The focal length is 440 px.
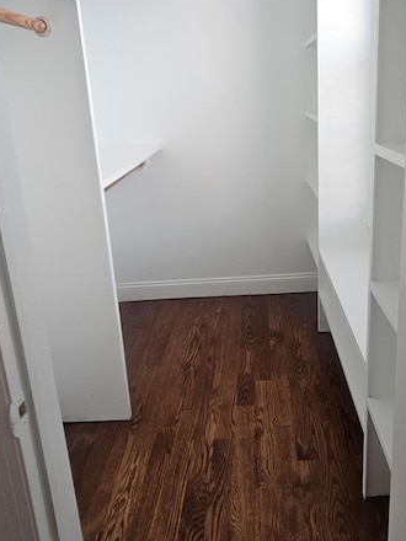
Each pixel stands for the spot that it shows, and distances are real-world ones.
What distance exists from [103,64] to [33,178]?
1.17 m

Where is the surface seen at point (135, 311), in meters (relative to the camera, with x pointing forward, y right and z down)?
(2.99, -0.41, 0.22)

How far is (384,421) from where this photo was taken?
1320 mm

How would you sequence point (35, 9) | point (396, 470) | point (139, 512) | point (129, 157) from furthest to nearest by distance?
point (129, 157)
point (139, 512)
point (35, 9)
point (396, 470)

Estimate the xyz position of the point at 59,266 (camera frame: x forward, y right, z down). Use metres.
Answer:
(1.84, -0.55, -0.04)

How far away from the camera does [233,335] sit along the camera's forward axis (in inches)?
103

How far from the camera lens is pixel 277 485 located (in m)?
1.71

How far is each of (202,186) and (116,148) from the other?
1.85 feet

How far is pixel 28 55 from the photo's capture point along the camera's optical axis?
59.5 inches

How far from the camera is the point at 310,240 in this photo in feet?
8.64

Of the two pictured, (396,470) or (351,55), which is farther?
(351,55)

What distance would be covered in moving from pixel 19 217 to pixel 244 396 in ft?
5.27

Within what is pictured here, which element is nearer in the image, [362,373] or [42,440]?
[42,440]

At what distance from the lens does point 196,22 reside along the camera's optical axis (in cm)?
233

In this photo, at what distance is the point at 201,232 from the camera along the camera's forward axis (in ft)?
9.42

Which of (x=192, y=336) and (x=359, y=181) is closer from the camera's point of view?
(x=359, y=181)

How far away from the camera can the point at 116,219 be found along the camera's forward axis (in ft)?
9.47

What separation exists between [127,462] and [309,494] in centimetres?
71

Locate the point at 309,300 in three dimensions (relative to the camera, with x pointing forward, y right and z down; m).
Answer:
(2.86, 0.70, 0.17)

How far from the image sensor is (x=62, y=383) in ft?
6.86

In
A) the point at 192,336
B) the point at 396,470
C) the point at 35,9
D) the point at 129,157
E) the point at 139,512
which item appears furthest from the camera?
the point at 192,336

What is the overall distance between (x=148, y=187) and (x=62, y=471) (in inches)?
81.1

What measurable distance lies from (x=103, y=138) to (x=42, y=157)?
1.09 metres
